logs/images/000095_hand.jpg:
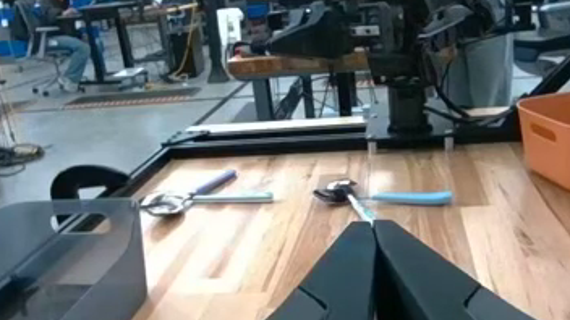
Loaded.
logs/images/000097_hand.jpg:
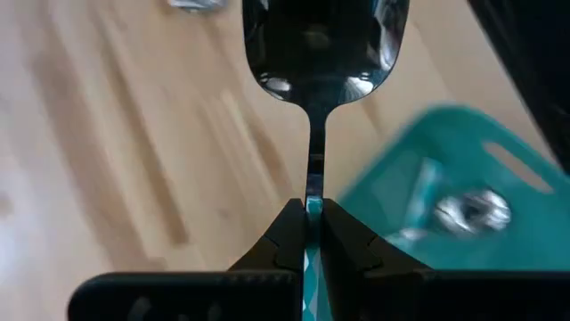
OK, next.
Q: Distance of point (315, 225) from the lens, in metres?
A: 0.09 m
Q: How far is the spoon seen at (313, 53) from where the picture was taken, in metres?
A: 0.09 m
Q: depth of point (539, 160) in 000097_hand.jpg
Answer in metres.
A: 0.23 m
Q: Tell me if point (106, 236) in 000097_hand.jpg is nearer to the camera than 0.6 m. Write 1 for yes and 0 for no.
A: 1
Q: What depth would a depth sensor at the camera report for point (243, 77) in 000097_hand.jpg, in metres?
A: 0.26 m
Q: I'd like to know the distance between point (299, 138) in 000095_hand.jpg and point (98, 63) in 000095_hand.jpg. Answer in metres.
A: 5.13 m
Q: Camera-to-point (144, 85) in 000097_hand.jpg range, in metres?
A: 0.27 m
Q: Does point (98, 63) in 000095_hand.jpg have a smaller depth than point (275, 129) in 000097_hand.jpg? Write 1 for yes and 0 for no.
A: 0
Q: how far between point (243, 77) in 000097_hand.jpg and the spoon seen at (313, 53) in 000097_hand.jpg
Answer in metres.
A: 0.18 m
